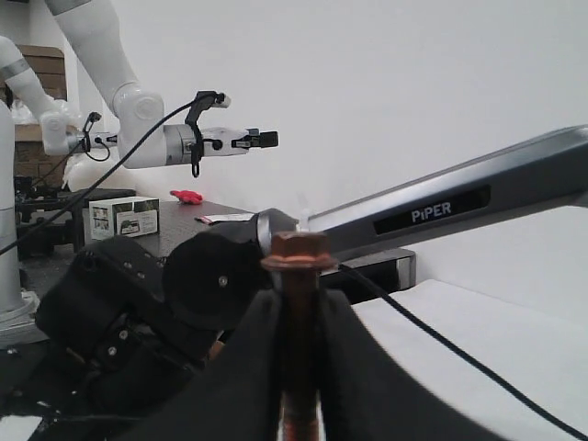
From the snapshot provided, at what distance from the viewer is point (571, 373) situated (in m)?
0.60

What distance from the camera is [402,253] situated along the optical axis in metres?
1.01

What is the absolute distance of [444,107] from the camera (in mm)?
910

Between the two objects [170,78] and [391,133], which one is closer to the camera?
[391,133]

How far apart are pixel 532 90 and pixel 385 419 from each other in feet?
2.77

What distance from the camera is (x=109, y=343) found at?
0.998 feet

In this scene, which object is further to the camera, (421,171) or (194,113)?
(421,171)

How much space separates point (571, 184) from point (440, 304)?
25.62 inches

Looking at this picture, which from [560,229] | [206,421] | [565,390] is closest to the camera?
[206,421]

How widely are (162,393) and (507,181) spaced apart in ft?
0.82

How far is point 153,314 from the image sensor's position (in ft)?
1.00

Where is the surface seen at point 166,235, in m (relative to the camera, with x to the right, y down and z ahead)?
(-0.332, 0.090, 1.180)

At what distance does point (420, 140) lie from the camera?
0.96 metres

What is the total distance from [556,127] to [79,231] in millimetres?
939

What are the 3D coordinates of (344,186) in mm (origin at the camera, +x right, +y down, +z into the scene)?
(130, -39, 1165)

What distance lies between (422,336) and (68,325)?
54.7cm

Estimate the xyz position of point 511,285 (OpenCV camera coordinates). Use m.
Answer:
(0.404, 0.157, 0.852)

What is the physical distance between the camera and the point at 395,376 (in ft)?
0.25

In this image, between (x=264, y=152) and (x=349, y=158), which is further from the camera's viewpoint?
(x=264, y=152)

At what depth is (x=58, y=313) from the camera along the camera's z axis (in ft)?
1.01

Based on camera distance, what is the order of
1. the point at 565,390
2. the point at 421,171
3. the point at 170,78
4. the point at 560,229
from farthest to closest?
the point at 170,78 → the point at 421,171 → the point at 560,229 → the point at 565,390

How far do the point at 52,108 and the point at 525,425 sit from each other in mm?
1592

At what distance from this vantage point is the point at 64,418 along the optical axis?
0.957ft
